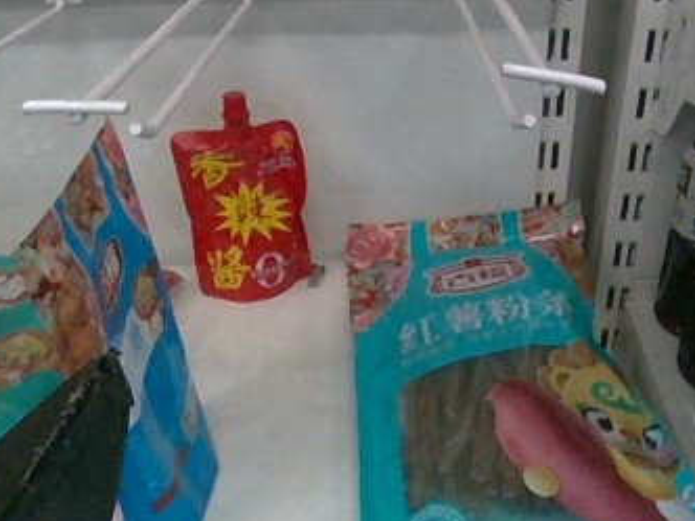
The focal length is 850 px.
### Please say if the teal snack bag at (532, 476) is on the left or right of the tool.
Pretty sure it's right.

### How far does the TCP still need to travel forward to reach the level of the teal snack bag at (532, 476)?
25.4 cm or so.

